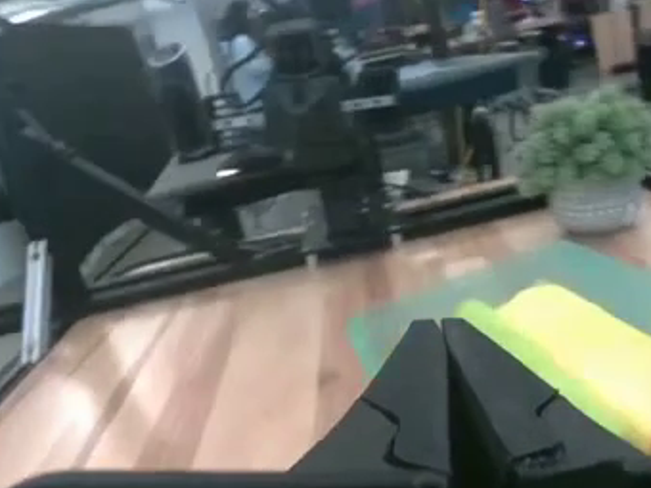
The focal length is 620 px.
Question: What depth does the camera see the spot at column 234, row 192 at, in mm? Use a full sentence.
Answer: In this image, the depth of the spot at column 234, row 192 is roughly 1192 millimeters.

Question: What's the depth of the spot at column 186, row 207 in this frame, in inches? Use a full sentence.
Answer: The distance between the lens and the spot at column 186, row 207 is 47.2 inches.

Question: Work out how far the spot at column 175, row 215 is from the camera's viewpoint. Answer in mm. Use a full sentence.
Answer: Relative to the camera, the spot at column 175, row 215 sits at a depth of 794 millimeters.

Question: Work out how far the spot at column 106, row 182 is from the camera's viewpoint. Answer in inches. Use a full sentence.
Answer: The distance between the lens and the spot at column 106, row 182 is 30.7 inches.

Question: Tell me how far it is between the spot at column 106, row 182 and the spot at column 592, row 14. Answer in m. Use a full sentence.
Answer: The distance from the spot at column 106, row 182 to the spot at column 592, row 14 is 4.785 meters.

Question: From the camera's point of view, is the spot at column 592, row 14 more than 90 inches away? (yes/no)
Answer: Yes

